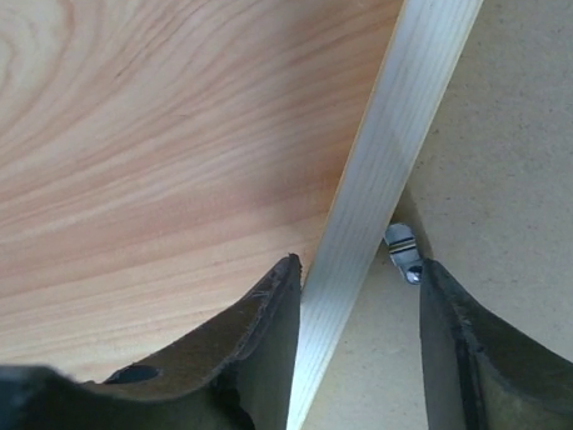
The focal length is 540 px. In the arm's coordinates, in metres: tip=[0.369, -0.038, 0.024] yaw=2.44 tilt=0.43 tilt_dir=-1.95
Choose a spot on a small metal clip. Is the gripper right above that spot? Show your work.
Small metal clip: at (400, 244)
Going straight down, the gripper lands at: (360, 269)
Offset right in the picture ≈ 0.010 m
Offset up in the picture ≈ 0.006 m
Picture right, in the arm's axes = (cos(yaw), sin(yaw)) = (cos(2.44), sin(2.44)) = (-0.764, 0.645)
Picture up, in the arm's axes = (-sin(yaw), cos(yaw)) = (-0.645, -0.764)
Move = offset right × picture right + offset up × picture up = 0.010 × (-0.764, 0.645) + 0.006 × (-0.645, -0.764) = (-0.012, 0.002) m
New position = tip + move = (0.369, -0.038) + (-0.012, 0.002) = (0.357, -0.036) m
Distance to move = √((-0.012)² + 0.002²) = 0.012 m
Lined up (within 0.02 m)? 0.012 < 0.02, so yes
